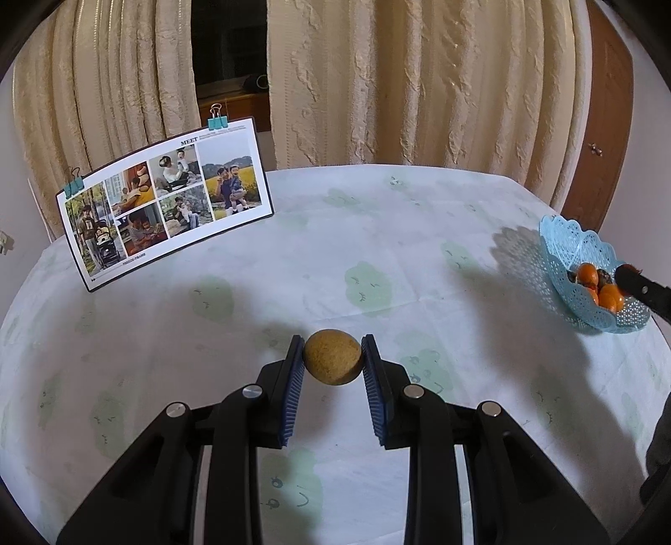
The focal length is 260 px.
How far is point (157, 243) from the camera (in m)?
0.27
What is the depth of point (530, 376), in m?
0.16
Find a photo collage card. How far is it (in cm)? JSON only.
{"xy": [168, 201], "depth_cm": 26.5}
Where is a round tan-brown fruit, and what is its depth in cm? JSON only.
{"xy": [331, 363], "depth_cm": 10.4}
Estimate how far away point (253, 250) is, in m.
0.29
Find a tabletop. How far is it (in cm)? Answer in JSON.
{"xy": [377, 234], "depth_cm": 31.1}
